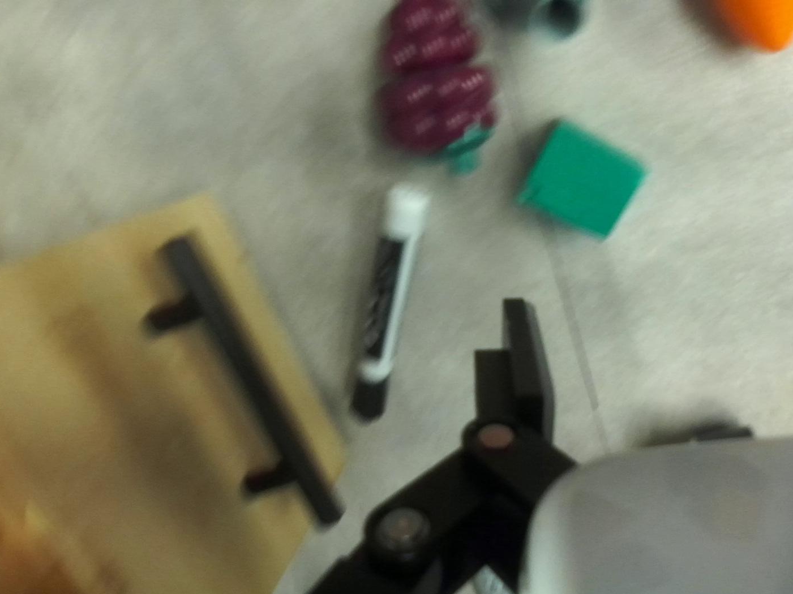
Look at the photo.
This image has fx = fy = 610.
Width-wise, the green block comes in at 0.040 metres.
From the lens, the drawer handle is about 0.232 metres away.
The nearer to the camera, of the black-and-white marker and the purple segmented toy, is the purple segmented toy.
